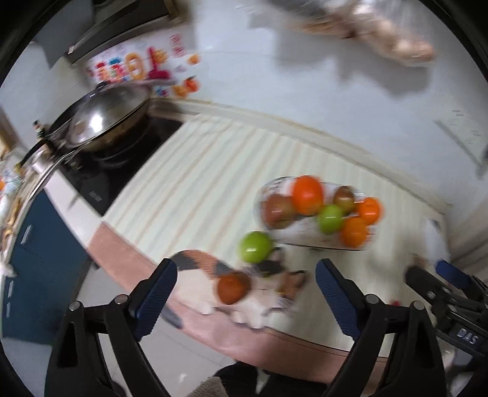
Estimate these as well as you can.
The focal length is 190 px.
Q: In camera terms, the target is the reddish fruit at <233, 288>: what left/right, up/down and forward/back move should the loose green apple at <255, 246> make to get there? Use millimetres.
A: left 36, down 59 and back 37
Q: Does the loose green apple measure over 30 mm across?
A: Yes.
